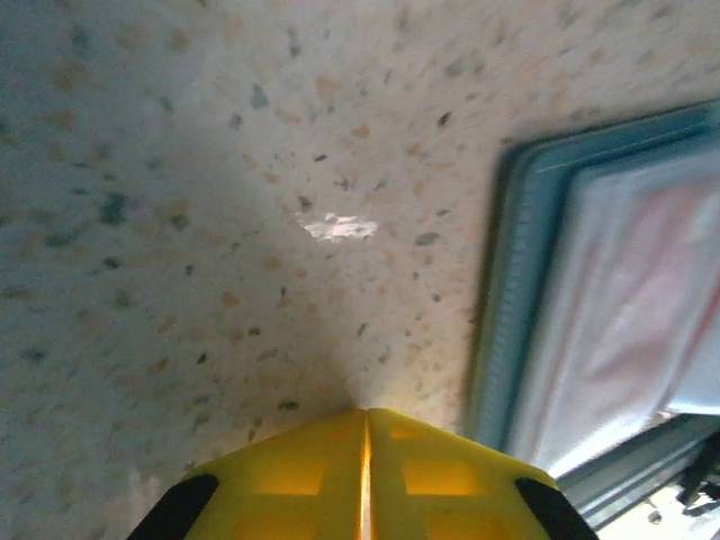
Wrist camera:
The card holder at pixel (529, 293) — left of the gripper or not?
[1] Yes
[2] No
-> 2
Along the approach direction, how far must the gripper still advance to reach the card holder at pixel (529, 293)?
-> 1.4 cm.
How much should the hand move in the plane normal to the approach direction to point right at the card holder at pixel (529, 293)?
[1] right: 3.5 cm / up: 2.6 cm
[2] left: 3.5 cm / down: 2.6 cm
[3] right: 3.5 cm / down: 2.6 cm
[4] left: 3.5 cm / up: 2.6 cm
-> 1
